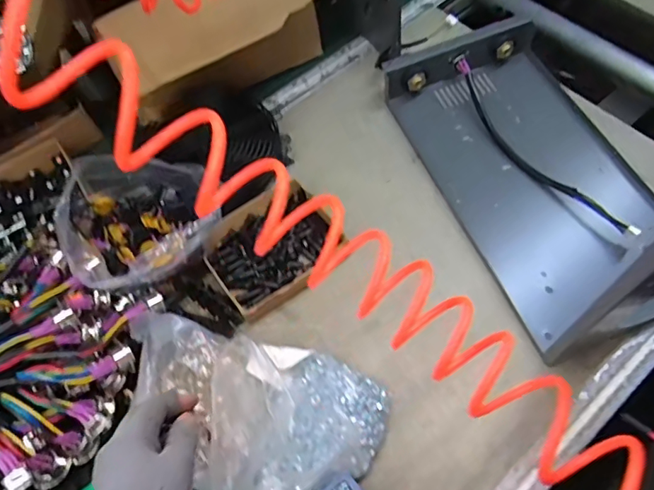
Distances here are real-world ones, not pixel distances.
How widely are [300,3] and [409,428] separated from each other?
606 mm

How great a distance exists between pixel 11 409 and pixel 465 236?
0.581 metres

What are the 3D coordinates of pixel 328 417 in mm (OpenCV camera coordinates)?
(2, 197, 561)

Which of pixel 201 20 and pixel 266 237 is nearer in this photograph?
pixel 266 237

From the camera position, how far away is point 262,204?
2.309ft

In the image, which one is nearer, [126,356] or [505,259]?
[126,356]

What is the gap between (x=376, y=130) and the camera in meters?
0.802

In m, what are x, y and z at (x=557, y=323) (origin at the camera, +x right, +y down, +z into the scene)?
(0.292, 0.100, 0.607)

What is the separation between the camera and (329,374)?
0.587 meters

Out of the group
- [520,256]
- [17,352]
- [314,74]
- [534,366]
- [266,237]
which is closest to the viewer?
[266,237]

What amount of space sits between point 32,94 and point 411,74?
0.599 m

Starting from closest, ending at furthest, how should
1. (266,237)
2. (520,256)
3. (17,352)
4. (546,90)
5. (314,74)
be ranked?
(266,237) < (17,352) < (520,256) < (546,90) < (314,74)

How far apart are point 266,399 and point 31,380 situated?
247 mm

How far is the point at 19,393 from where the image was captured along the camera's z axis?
1.791 ft

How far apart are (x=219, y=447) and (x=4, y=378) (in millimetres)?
241

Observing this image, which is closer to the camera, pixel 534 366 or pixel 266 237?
pixel 266 237

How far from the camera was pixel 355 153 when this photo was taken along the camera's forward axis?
0.782m

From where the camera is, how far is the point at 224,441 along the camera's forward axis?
49.9cm

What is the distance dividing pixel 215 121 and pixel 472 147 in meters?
0.516

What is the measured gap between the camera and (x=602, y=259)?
0.661 meters

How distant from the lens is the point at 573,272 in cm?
63.5

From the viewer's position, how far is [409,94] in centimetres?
80.4

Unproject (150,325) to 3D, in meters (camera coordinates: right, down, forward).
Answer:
(-0.184, 0.084, 0.524)
